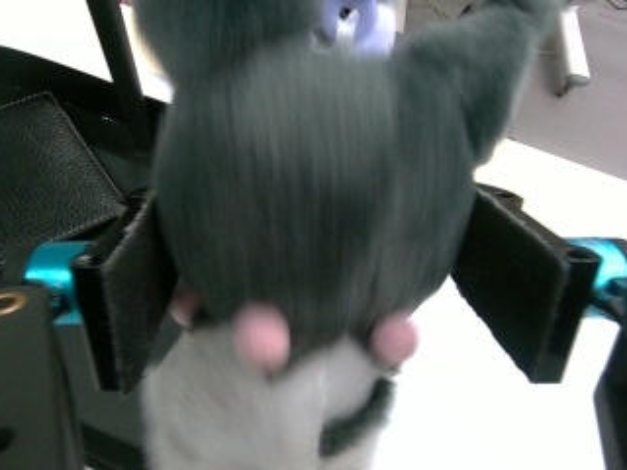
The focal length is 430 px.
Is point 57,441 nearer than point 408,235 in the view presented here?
Yes

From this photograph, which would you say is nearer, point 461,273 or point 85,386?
point 461,273

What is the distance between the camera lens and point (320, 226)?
0.254 feet

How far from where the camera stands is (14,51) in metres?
0.216

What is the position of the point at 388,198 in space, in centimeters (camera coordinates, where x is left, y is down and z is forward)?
(-1.4, -0.7, 8.0)

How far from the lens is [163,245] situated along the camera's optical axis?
9.1cm

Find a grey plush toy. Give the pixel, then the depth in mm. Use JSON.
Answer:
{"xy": [306, 196], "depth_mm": 76}

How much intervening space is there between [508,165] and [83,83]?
10.46 inches

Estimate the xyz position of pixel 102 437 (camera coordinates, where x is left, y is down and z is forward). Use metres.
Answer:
(0.080, 0.077, 0.156)

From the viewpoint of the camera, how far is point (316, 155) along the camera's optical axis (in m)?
0.075

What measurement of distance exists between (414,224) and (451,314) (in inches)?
5.64

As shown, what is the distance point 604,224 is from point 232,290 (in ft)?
0.919

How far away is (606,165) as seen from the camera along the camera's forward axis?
1.264m

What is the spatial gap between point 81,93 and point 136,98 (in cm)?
4.9

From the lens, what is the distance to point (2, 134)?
8.18 inches

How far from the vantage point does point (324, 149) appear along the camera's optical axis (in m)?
0.075

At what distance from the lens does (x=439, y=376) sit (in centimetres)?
19.6

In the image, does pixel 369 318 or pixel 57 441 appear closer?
pixel 57 441
